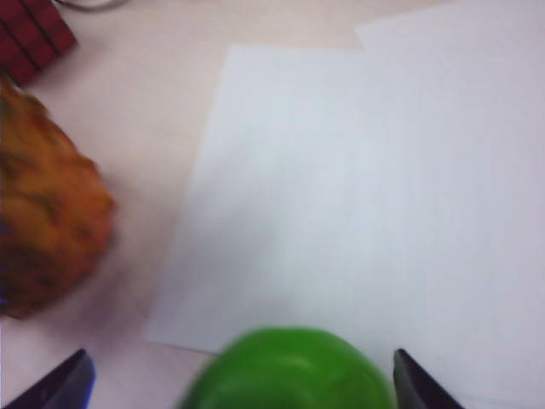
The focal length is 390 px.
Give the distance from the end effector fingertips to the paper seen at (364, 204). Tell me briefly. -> Estimated at 5.4 inches.
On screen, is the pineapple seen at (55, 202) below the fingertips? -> No.
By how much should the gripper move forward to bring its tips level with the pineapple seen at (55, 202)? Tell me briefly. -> 2.8 inches or so.
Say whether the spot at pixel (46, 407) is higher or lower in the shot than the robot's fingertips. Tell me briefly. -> In the shot, the spot at pixel (46, 407) appears lower than the robot's fingertips.
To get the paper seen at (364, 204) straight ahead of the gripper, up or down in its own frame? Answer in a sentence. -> It's down in the gripper's frame.
